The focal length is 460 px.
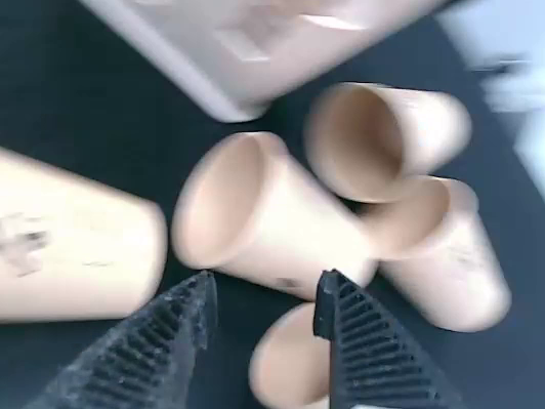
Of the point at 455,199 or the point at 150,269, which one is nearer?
the point at 150,269

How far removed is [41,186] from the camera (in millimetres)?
163

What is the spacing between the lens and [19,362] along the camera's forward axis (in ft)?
0.659

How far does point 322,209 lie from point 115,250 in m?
0.107

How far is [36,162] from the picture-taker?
220 millimetres

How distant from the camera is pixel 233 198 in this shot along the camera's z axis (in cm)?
24.2

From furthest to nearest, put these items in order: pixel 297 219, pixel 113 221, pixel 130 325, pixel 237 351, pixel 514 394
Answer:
pixel 514 394 → pixel 237 351 → pixel 297 219 → pixel 113 221 → pixel 130 325

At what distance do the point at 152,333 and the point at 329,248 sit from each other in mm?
152

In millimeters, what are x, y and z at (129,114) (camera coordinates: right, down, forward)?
(-79, -50, 254)

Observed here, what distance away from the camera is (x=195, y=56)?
24.1 centimetres

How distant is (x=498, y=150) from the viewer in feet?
1.687

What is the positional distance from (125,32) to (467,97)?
14.73 inches

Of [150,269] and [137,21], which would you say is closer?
[150,269]

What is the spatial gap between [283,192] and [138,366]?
0.126 meters

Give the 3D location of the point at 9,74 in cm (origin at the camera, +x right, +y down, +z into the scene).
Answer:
(-12.7, -6.3, 22.0)

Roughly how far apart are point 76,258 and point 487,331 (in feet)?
1.274

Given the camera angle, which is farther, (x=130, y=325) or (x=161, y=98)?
(x=161, y=98)

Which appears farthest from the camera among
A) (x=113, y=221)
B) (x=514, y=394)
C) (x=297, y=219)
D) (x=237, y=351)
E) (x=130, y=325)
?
(x=514, y=394)

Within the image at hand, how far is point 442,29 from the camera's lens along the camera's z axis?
48.5 centimetres

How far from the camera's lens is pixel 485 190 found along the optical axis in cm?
48.2

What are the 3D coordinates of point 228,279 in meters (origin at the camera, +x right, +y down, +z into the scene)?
(-0.026, 0.044, 0.271)

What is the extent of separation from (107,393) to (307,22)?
0.166m

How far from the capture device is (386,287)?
1.169 ft
